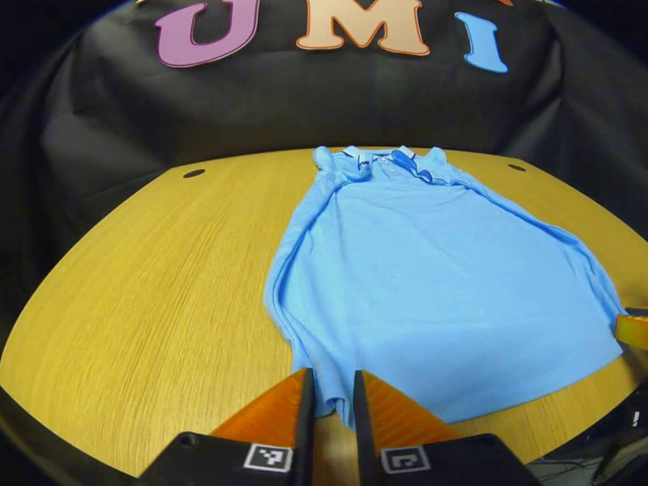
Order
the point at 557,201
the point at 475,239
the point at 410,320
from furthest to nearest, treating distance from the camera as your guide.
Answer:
the point at 557,201 > the point at 475,239 > the point at 410,320

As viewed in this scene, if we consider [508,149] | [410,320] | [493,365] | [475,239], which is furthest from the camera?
[508,149]

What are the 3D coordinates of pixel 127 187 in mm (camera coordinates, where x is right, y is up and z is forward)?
(-571, 201, 607)

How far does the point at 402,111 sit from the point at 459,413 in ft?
2.348

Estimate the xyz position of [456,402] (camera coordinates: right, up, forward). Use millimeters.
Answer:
(77, -104, 115)

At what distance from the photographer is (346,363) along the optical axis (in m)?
0.148

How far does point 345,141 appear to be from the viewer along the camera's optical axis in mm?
658

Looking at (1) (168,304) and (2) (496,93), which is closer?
(1) (168,304)

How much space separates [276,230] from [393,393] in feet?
0.755

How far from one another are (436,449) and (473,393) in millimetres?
90

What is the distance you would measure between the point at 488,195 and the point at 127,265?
50.2cm

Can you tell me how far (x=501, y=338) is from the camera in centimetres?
14.6

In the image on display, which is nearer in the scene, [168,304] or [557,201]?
[168,304]

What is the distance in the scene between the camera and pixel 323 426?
112mm

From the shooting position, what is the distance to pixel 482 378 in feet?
0.408

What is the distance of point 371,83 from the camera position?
21.56 inches

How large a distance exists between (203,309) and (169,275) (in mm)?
75

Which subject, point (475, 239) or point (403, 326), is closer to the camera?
point (403, 326)

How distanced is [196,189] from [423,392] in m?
0.486

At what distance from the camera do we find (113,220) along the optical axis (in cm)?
38.6

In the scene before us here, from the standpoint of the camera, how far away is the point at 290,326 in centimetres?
17.0

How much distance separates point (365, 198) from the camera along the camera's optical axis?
0.348 meters

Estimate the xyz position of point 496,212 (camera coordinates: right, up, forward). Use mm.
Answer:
(235, 54, 311)
